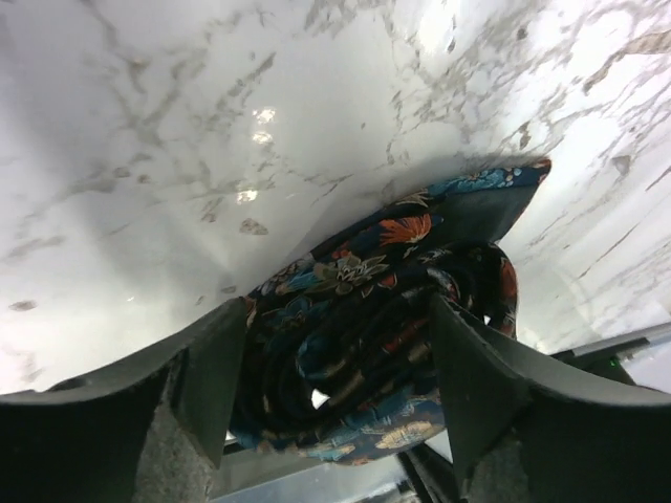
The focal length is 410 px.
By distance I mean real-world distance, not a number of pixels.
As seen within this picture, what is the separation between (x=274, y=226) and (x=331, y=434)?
0.251ft

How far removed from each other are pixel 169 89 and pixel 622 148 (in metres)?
0.18

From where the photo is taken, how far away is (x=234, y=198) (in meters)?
0.12

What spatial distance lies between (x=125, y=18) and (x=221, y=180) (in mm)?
46

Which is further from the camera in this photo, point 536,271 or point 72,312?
point 536,271

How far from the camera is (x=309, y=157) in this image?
122 millimetres

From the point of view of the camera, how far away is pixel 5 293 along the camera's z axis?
0.12 m

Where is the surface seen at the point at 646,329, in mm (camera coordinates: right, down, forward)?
(404, 101, 539)

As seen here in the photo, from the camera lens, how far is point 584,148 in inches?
6.57

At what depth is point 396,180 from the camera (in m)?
0.14

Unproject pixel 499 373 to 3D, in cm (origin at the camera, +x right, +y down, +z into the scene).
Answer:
(3.1, 2.4, 8.1)

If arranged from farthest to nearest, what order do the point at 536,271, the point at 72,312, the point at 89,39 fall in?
the point at 536,271
the point at 72,312
the point at 89,39

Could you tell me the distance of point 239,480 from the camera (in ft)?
1.22

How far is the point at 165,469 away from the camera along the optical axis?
0.08 meters

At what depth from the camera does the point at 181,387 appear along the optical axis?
0.09 meters

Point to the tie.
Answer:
(379, 262)

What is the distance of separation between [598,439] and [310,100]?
0.09 m
